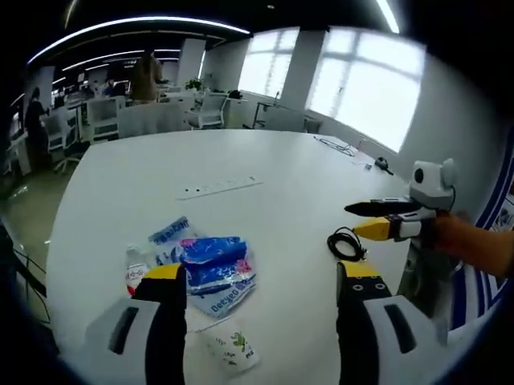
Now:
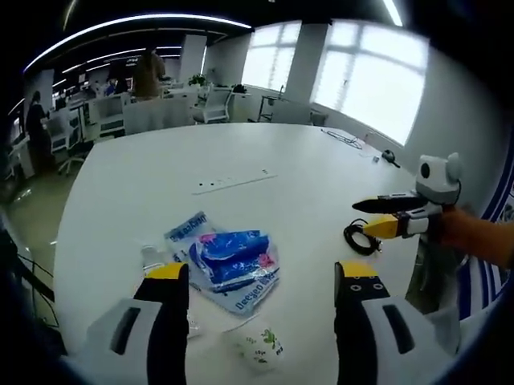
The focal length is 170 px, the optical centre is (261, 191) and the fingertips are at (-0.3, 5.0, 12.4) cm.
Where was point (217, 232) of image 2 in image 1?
[198, 237]
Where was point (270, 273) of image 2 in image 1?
[246, 279]
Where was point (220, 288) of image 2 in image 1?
[197, 291]
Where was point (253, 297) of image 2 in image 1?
[228, 302]
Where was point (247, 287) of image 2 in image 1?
[223, 291]
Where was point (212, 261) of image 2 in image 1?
[191, 264]
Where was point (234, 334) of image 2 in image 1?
[204, 334]
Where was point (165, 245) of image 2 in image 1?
[148, 247]
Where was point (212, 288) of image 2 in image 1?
[190, 290]
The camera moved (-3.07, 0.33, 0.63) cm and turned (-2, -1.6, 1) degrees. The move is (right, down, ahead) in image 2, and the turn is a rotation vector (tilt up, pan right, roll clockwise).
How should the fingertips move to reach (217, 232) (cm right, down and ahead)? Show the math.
Same point in image 1: (198, 237)
Lens distortion: too large to triangulate
Depth ≈ 33.2 cm
Right of the camera ≈ -9.1 cm
Down from the camera ≈ 8.4 cm
Offset = (right, down, depth) - fingertips = (-9.1, 8.4, 33.2) - (-0.3, 5.0, 12.4) = (-8.8, 3.4, 20.8) cm
Between the fingers? no
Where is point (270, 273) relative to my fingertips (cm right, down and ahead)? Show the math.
Same point in image 1: (246, 279)
Lens distortion: too large to triangulate
Depth ≈ 27.7 cm
Right of the camera ≈ 1.5 cm
Down from the camera ≈ 14.8 cm
Offset = (right, down, depth) - fingertips = (1.5, 14.8, 27.7) - (-0.3, 5.0, 12.4) = (1.8, 9.8, 15.3) cm
Between the fingers? no
